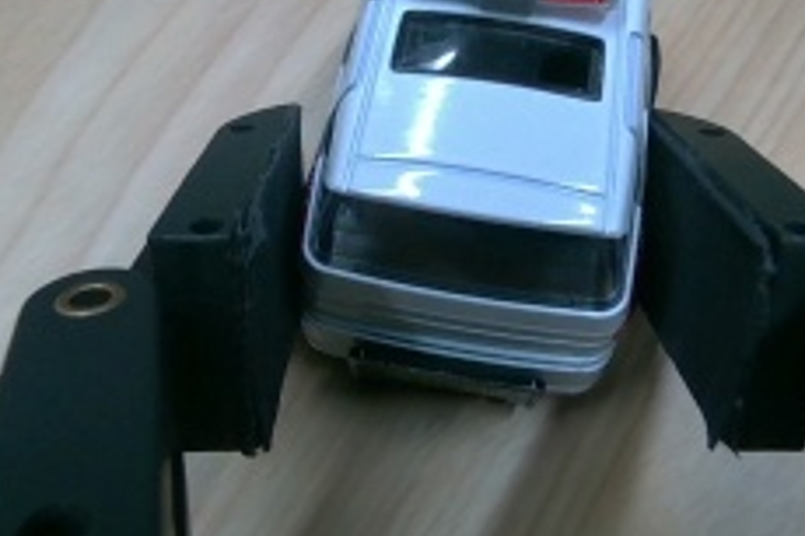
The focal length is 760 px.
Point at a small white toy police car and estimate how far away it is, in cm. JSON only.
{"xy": [470, 218], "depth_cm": 8.2}
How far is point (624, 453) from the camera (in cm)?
9.9
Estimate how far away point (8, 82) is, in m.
0.12
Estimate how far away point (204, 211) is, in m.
0.07
